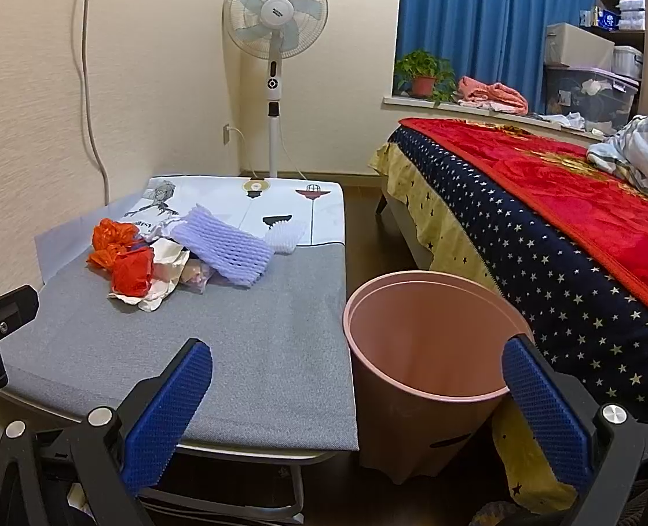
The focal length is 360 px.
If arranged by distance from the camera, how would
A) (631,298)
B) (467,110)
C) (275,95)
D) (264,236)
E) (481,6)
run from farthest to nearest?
(481,6) > (467,110) > (275,95) > (264,236) > (631,298)

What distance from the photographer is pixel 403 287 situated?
52.3 centimetres

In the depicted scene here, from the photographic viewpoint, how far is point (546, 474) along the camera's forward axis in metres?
0.296

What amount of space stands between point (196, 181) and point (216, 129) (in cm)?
67.8

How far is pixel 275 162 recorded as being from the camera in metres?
1.641

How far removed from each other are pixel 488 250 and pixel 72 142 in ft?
2.414

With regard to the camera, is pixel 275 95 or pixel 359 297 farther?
pixel 275 95

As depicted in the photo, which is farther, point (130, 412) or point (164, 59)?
point (164, 59)

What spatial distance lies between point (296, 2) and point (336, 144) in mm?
802

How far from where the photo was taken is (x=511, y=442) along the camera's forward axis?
37.7cm

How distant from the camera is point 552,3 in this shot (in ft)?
5.809

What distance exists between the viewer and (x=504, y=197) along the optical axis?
0.510 m

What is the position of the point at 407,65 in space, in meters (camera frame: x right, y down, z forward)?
(0.453, -1.113, 1.749)

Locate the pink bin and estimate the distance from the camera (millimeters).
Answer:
(427, 336), 560 millimeters

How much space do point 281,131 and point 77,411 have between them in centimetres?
170.4

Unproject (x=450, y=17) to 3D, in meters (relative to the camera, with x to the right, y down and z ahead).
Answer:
(0.846, -1.714, 1.932)

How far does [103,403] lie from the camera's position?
10.95 inches

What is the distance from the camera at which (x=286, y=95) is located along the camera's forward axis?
5.448ft
